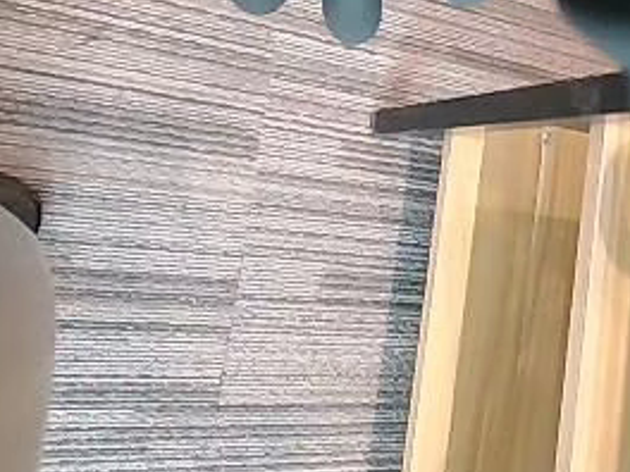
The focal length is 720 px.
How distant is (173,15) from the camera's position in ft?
1.843

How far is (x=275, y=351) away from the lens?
2.076ft

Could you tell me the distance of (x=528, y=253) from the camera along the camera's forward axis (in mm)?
560

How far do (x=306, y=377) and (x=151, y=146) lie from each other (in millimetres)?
237

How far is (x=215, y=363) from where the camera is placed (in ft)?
2.020

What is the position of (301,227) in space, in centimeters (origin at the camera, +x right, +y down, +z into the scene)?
(-1.0, -0.9, 62.7)

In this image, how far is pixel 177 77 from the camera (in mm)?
571

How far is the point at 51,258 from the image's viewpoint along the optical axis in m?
0.558

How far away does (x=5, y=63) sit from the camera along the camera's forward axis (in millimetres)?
525

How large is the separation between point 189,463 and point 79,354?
0.128 m

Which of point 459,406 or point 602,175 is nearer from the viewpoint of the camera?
point 602,175

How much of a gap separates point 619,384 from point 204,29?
1.300ft

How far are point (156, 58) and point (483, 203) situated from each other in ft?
0.916

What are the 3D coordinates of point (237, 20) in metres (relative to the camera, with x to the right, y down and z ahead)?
(-0.063, -0.178, 0.582)

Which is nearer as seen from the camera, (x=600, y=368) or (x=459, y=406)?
(x=600, y=368)

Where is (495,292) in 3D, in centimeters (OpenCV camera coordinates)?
(14.1, 4.2, 56.1)

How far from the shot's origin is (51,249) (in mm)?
557

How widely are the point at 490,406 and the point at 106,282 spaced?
1.007 ft

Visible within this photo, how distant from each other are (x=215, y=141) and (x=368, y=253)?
0.171 meters

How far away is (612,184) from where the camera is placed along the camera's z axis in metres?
0.390

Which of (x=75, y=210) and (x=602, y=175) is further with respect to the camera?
(x=75, y=210)
